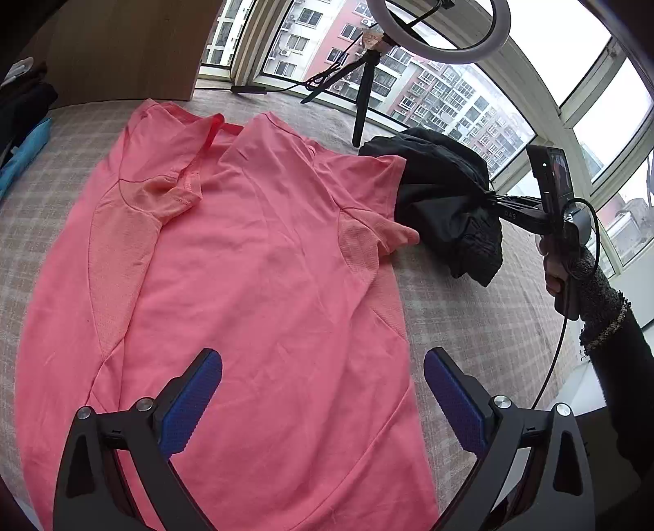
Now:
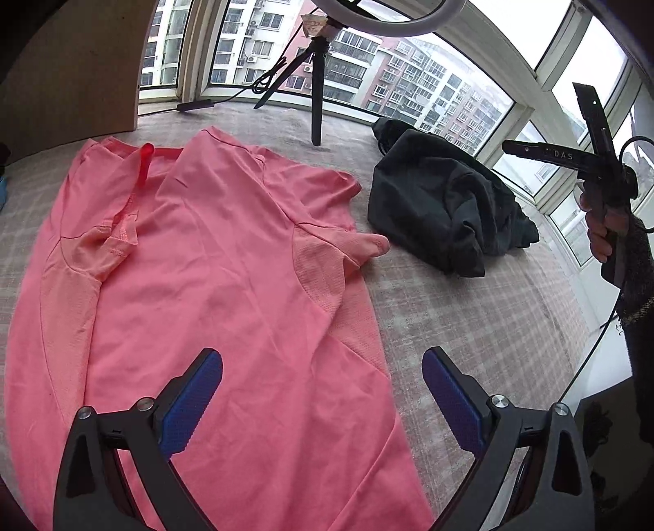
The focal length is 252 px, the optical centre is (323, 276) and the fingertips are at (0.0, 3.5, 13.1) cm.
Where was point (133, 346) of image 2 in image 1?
[191, 284]
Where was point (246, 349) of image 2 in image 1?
[295, 301]
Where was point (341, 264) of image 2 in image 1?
[376, 247]
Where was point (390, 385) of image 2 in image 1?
[408, 351]
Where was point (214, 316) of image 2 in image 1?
[271, 270]
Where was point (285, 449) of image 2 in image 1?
[319, 392]
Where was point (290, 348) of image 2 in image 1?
[332, 306]
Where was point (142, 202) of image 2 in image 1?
[204, 165]
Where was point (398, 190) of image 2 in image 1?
[422, 196]
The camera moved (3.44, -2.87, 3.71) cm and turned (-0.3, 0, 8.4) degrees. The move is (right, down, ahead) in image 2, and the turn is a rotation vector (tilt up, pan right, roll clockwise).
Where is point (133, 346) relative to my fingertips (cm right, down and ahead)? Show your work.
Match in image 1: (191, 284)
Lens distortion: too large to triangulate
Depth: about 13.5 cm
Right of the camera: about -13.4 cm
Down from the camera: about 4.9 cm
Offset = (right, down, depth) - fingertips = (-13.4, 4.9, 13.5) - (0.0, 3.5, 13.1) = (-13.4, 1.4, 0.4) cm
Between the fingers? no
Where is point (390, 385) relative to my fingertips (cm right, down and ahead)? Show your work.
Match in image 1: (408, 351)
Lens distortion: too large to triangulate
Depth: about 17.7 cm
Right of the camera: about 5.1 cm
Down from the camera: about 8.4 cm
Offset = (right, down, depth) - fingertips = (5.1, 8.4, 17.7) - (0.0, 3.5, 13.1) = (5.1, 4.9, 4.6) cm
Between the fingers? no
